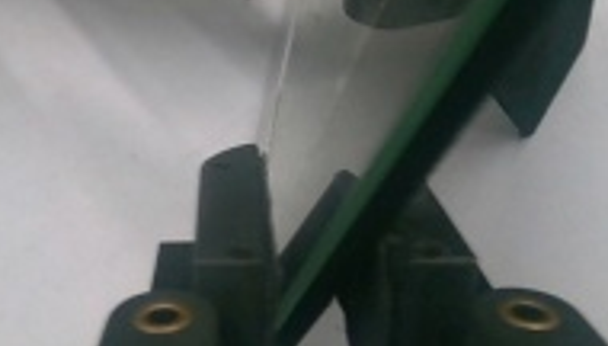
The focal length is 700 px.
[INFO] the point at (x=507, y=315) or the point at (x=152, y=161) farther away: point at (x=152, y=161)
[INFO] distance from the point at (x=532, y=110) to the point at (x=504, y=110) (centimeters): 0.8
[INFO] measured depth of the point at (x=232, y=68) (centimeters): 21.3
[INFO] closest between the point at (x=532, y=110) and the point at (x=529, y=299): point at (x=529, y=299)
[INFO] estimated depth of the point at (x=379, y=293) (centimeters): 8.1
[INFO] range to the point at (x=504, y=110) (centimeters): 20.1
